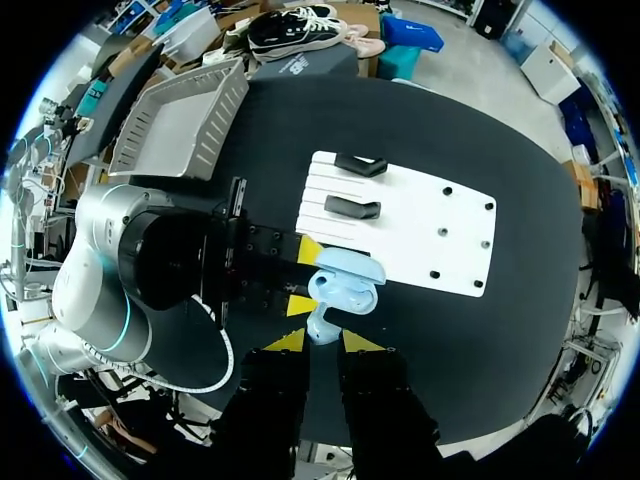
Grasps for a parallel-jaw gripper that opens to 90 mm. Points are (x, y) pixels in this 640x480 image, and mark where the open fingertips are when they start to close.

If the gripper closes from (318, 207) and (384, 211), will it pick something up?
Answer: Yes

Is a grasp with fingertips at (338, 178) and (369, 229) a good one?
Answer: No

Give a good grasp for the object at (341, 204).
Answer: [[321, 202], [383, 215]]

